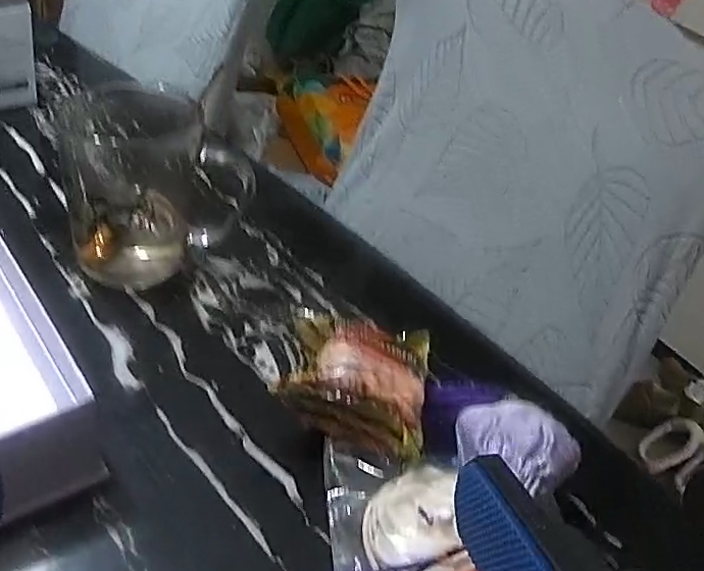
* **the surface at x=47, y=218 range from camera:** 415 mm
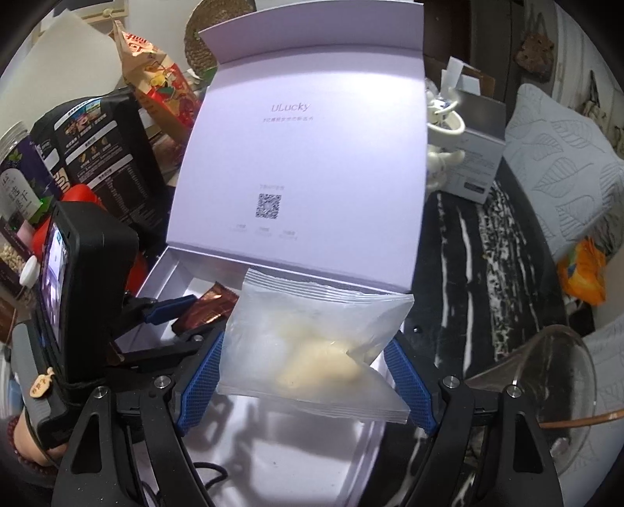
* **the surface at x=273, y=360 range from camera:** 104 mm
